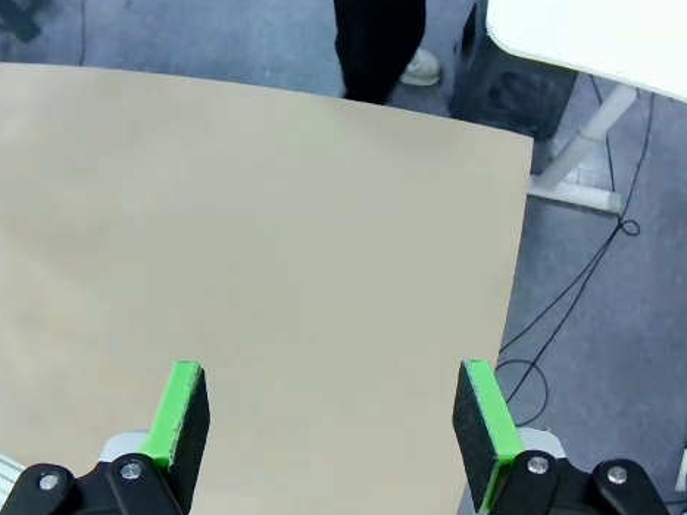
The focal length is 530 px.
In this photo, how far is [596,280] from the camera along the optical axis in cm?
147.8

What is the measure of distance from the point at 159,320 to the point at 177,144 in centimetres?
23.6

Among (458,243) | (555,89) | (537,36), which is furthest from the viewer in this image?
(555,89)

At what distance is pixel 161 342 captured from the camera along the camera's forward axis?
2.111 ft

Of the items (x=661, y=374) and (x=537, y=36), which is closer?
(x=537, y=36)

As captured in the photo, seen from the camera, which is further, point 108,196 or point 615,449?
point 615,449

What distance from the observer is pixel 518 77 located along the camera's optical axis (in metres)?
1.316

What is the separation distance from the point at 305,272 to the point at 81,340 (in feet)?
1.048

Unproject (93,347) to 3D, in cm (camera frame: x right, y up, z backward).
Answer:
(-33.2, -12.2, -65.0)

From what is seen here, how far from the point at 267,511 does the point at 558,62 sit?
70.8 cm

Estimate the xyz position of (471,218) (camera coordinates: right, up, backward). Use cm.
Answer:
(15.7, 4.7, -63.9)

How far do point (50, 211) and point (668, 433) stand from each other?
5.605ft

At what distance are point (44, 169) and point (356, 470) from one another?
0.607 m

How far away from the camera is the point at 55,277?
67.0 centimetres

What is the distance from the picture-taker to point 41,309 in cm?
66.4

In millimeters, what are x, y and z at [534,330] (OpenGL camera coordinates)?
(556, -211, -1473)

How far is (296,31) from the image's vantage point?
5.516 ft

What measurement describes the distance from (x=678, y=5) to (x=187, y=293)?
0.864 meters

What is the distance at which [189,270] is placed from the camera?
656 mm

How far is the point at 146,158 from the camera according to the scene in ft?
2.255

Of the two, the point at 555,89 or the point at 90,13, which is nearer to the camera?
the point at 555,89

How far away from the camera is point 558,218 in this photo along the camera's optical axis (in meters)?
1.517

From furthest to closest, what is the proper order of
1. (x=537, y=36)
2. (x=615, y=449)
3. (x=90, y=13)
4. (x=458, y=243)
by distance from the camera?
(x=90, y=13), (x=615, y=449), (x=537, y=36), (x=458, y=243)
